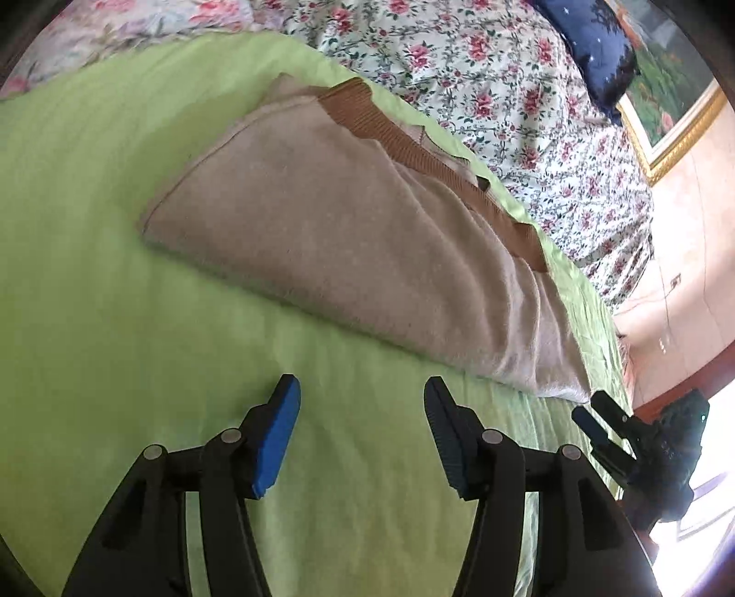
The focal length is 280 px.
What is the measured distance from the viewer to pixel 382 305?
16.2 centimetres

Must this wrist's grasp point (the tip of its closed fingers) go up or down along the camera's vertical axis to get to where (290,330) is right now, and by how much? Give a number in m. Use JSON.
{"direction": "up", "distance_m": 0.024}

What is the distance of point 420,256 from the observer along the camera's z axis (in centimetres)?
18.8

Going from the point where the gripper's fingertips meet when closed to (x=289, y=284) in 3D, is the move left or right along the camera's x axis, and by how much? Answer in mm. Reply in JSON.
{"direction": "left", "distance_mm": 37}

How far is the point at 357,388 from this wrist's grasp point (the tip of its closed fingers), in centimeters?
0.9

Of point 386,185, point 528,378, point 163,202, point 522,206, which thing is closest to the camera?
point 163,202

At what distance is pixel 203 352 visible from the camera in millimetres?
106

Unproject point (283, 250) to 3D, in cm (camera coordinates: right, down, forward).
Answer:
(-4.1, -3.1, 14.3)

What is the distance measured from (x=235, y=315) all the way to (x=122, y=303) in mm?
57

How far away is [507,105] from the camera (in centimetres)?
36.4

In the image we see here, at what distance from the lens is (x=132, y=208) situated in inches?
4.44

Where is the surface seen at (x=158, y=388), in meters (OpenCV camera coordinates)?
(-0.082, 0.032, 0.090)

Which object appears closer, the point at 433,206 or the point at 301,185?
the point at 301,185

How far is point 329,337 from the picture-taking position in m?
0.144

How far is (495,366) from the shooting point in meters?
0.193

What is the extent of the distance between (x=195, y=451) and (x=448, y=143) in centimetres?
50.2

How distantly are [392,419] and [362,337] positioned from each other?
48 mm

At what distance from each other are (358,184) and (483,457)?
0.588 feet

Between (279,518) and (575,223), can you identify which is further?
(575,223)

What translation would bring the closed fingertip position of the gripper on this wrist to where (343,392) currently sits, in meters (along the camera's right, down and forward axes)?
(-0.009, 0.006, 0.002)

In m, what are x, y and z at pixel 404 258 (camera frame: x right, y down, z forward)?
(0.028, -0.032, 0.181)

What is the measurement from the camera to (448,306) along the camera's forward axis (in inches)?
7.29

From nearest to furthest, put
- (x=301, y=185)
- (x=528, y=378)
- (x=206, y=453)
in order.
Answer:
(x=206, y=453)
(x=301, y=185)
(x=528, y=378)

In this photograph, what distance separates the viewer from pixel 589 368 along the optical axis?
395mm

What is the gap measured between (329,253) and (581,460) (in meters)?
0.150

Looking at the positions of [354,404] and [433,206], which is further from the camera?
[433,206]

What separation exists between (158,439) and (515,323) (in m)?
0.262
